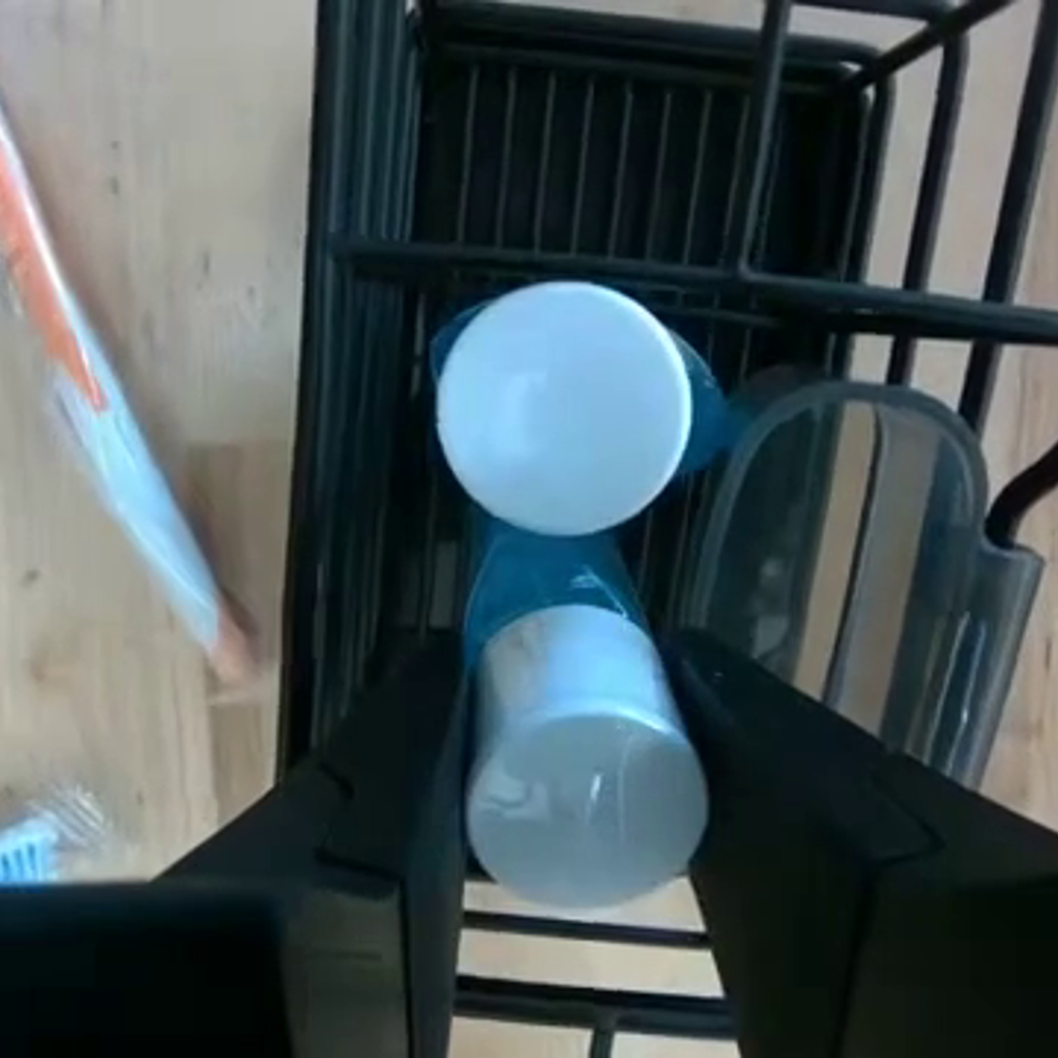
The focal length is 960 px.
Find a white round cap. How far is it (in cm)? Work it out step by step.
Location: (562, 407)
Edges: (439, 408), (689, 408)
Size in the image = 689 - 439 = 250 px
True size ≈ 2.2 cm
Distance = focal length × true size / size in the image = 960 × 2.2 / 250 = 8.4 cm
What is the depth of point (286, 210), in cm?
17.4
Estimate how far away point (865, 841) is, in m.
0.06
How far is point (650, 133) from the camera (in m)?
0.17
